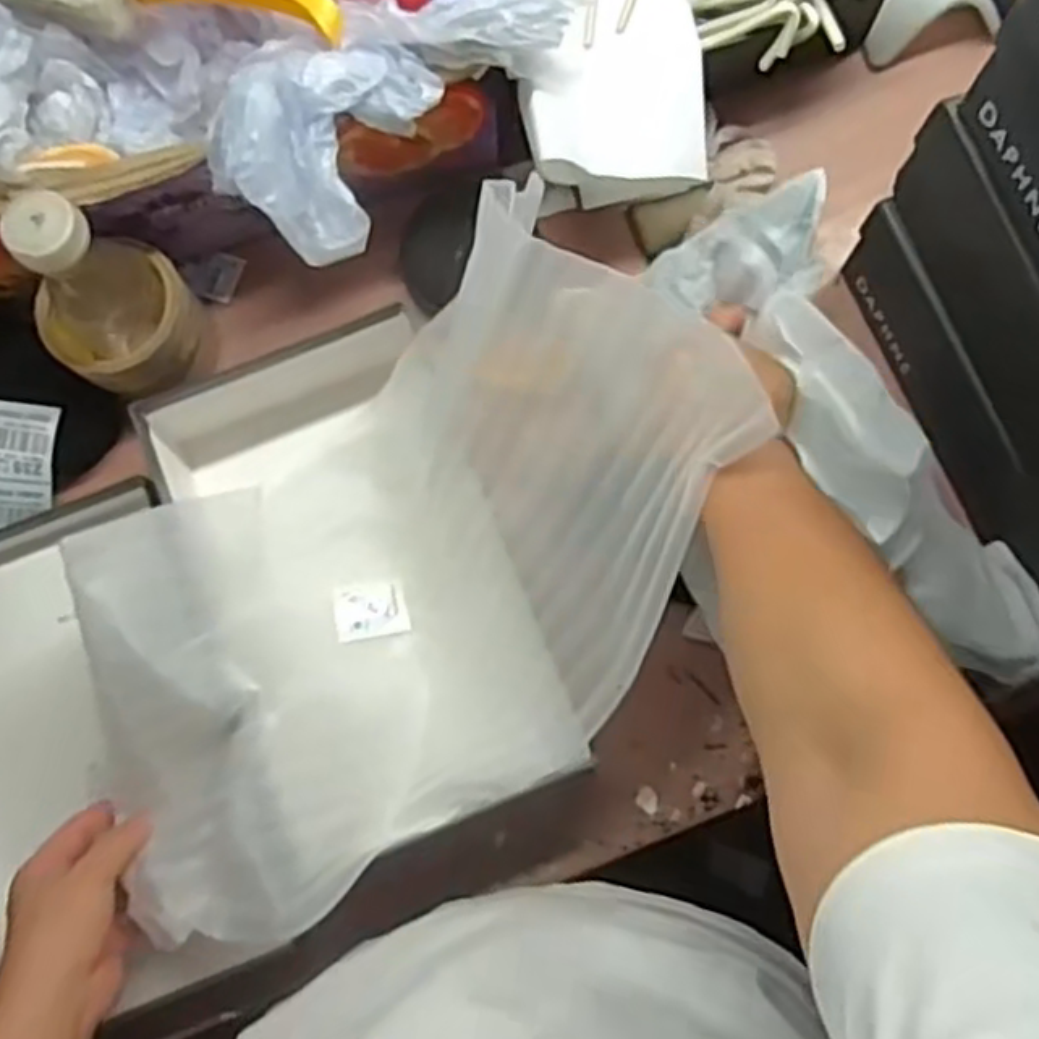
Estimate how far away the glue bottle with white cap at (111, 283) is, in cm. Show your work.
Edge pixels: (0, 227), (202, 343)
Real span ≈ 13.8 cm
Span in pixels = √((202 − 0)² + (343 − 227)²) = 233 px
Focal length ≈ 1040 px
Distance from the camera = focal length × real span / span in pixels = 1040 × 13.8 / 233 = 61.6 cm
